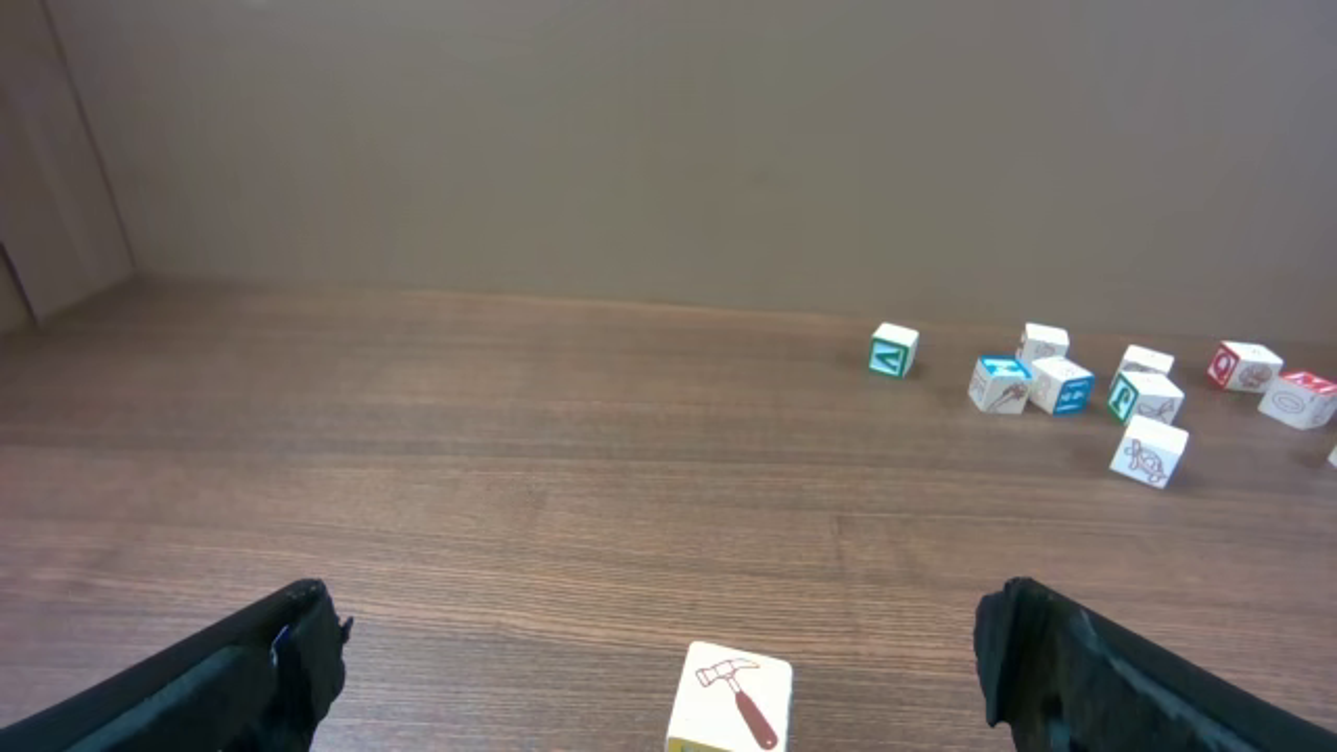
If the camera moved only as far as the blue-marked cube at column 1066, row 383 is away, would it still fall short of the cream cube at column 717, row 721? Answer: No
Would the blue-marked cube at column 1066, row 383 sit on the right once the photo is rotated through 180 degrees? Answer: No
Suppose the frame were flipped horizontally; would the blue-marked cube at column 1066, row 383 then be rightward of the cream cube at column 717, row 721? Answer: No
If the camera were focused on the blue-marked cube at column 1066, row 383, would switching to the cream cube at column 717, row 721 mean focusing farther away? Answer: No
